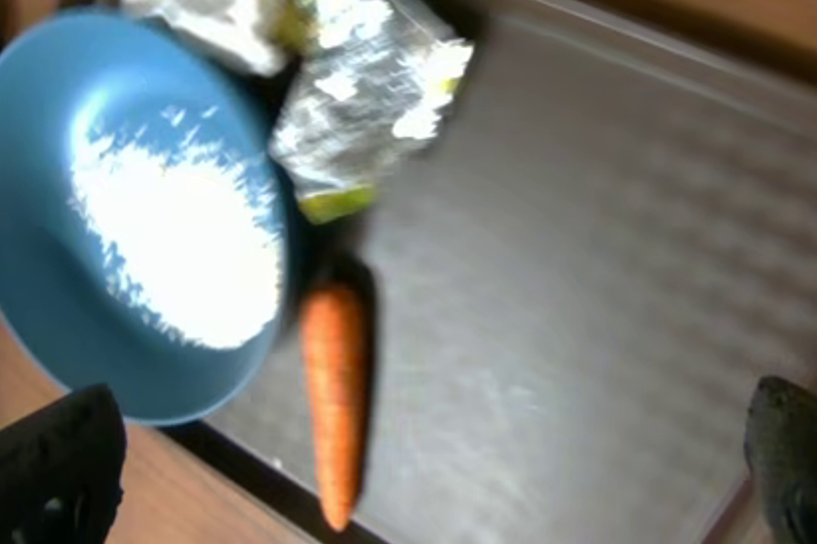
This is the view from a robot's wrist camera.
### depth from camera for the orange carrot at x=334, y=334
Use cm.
around 30.3 cm

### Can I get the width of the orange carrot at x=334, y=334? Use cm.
around 2.6 cm

